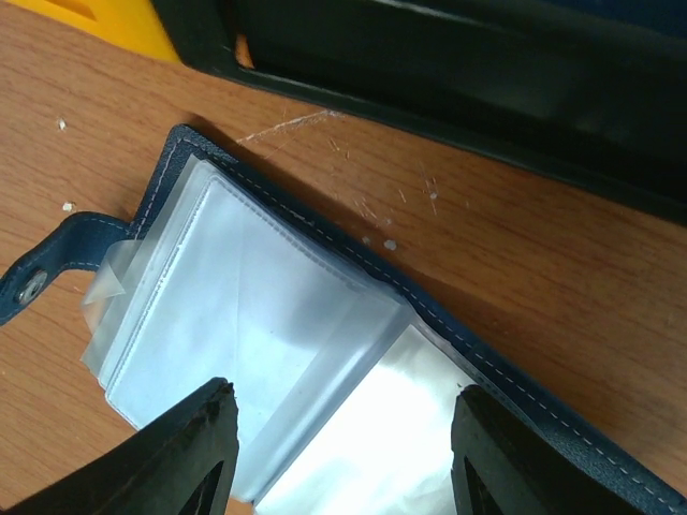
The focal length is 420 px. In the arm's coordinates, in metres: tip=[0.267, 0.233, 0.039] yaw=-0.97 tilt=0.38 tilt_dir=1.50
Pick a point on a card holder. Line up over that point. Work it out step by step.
Card holder: at (322, 311)
Going straight down, the gripper lands at: (369, 362)
Error right in the image ≈ -0.012 m
Error up in the image ≈ 0.014 m
Image right, in the arm's axes = (cos(yaw), sin(yaw)) = (cos(-0.97), sin(-0.97)) = (0.565, -0.825)
Image up, in the arm's axes = (-sin(yaw), cos(yaw)) = (0.825, 0.565)
Move = error right × image right + error up × image up = -0.012 × (0.565, -0.825) + 0.014 × (0.825, 0.565) = (0.005, 0.018) m
Target = tip + move = (0.267, 0.233) + (0.005, 0.018) = (0.272, 0.251) m
Length of the move = √(0.005² + 0.018²) = 0.019 m
Already lined up (within 0.02 m)? 0.019 < 0.02, so yes
